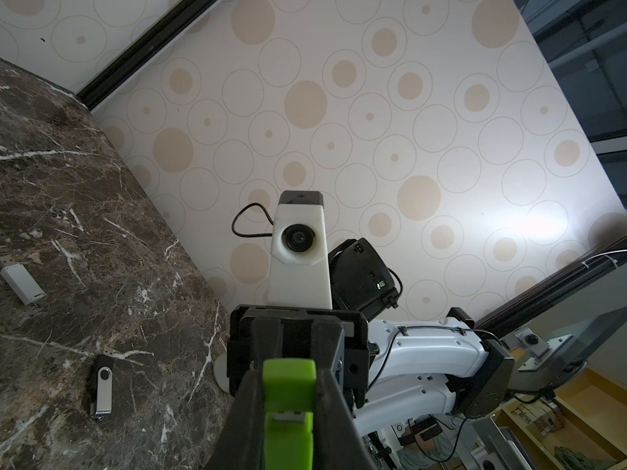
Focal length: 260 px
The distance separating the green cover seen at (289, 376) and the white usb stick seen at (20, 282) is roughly 33.7 cm.
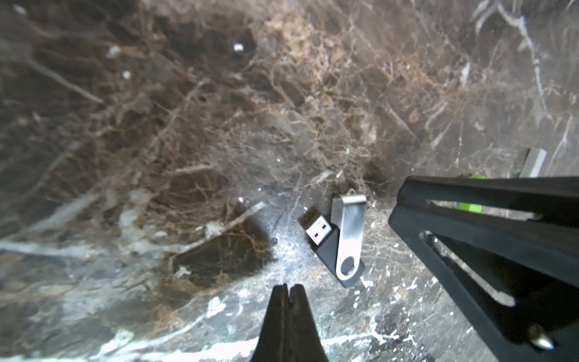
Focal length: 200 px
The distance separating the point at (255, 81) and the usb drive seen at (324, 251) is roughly 8.6 cm.
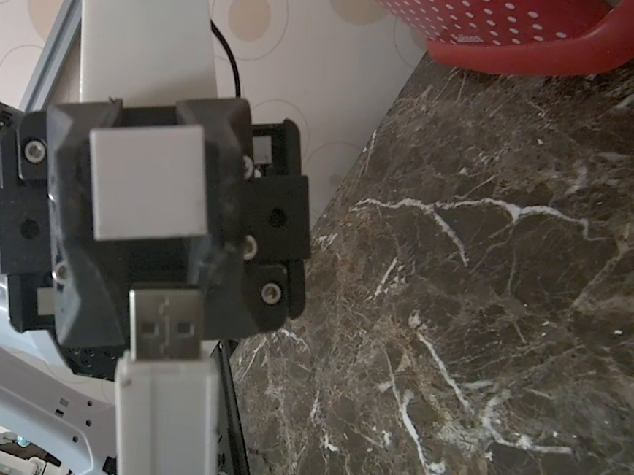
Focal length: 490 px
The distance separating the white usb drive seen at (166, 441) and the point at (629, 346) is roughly 27.7 cm.
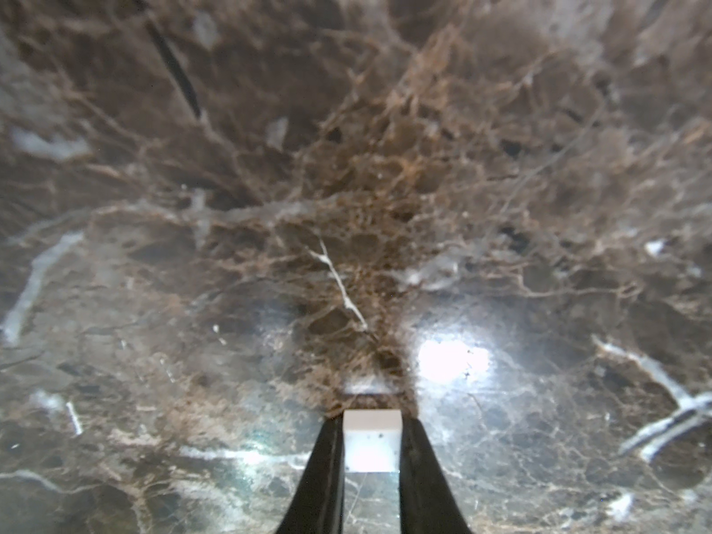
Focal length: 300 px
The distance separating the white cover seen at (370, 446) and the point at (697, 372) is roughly 10.1 cm.
